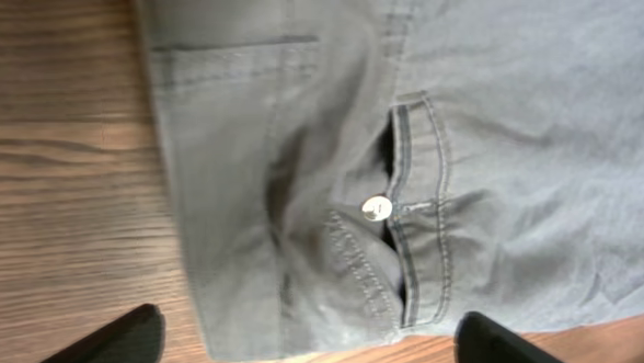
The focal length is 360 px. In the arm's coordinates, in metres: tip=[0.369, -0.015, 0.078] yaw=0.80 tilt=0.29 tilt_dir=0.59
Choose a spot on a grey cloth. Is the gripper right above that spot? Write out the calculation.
Grey cloth: pixel (512, 82)
Going straight down, the gripper lands at: (265, 199)
Offset right in the image ≈ 0.125 m
Offset up in the image ≈ 0.042 m
Image right, in the arm's axes = (cos(yaw), sin(yaw)) = (cos(0.80), sin(0.80)) = (0.697, 0.717)
Image up, in the arm's axes = (-sin(yaw), cos(yaw)) = (-0.717, 0.697)
Move = offset right · image right + offset up · image up = 0.125 · (0.697, 0.717) + 0.042 · (-0.717, 0.697) = (0.057, 0.119) m
Goal = tip + move = (0.369, -0.015) + (0.057, 0.119) = (0.426, 0.104) m
Length of the move = √(0.057² + 0.119²) = 0.132 m
Lined up (within 0.02 m)? 0.132 ≥ 0.02, so no
